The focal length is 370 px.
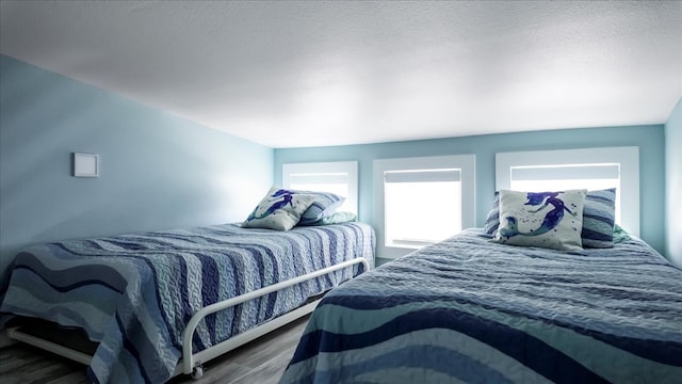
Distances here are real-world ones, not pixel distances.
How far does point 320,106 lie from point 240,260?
4.19 feet

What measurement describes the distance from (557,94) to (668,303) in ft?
5.08

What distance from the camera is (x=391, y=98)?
2.47 metres

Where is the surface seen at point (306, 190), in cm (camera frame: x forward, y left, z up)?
(375, 35, 2)

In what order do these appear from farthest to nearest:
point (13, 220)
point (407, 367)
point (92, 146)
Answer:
point (92, 146), point (13, 220), point (407, 367)

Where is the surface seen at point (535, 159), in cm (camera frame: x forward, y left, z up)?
(282, -150, 25)

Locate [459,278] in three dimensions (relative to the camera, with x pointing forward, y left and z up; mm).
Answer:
(1224, -397, -290)

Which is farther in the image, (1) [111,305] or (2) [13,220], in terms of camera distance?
(2) [13,220]

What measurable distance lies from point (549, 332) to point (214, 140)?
327cm

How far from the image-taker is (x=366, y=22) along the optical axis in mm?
1553

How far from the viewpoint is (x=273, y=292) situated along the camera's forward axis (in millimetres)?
2262

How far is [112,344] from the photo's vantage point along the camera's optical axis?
4.94ft

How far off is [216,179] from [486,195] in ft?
8.09

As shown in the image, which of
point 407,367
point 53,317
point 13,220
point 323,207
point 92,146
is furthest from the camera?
point 323,207

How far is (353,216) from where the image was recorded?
3588mm

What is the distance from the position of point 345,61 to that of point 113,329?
164cm

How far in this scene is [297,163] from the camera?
13.2 ft

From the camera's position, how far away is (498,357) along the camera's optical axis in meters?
0.83

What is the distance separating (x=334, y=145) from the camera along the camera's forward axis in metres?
3.83

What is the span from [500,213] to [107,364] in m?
2.10

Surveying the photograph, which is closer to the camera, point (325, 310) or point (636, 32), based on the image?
point (325, 310)

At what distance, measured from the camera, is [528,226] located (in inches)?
77.2

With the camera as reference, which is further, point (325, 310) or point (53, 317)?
point (53, 317)
